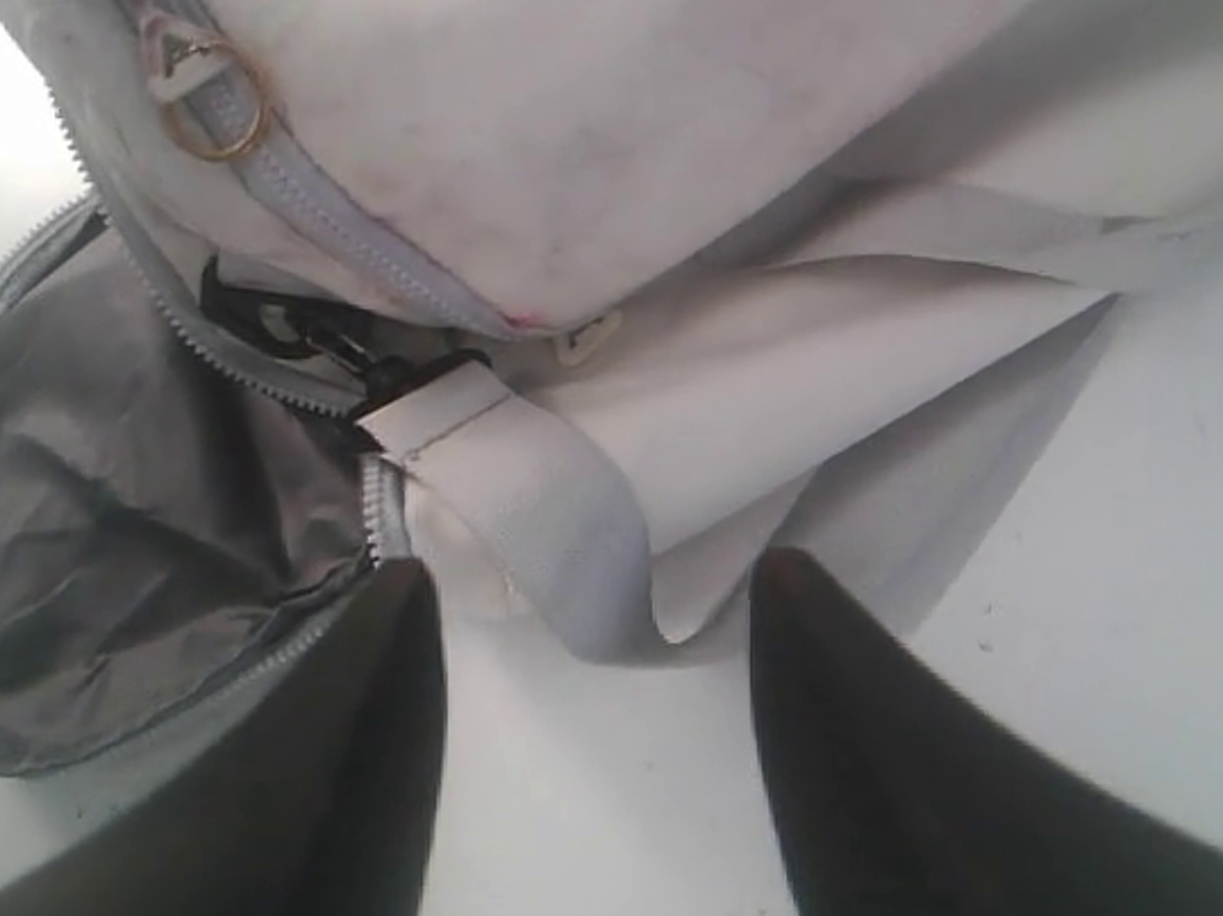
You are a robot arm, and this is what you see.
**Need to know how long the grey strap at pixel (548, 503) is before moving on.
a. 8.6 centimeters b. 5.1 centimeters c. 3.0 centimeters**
a

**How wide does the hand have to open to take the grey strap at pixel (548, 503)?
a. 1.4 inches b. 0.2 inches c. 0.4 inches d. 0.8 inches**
a

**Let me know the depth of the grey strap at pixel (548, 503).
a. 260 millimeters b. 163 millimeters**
a

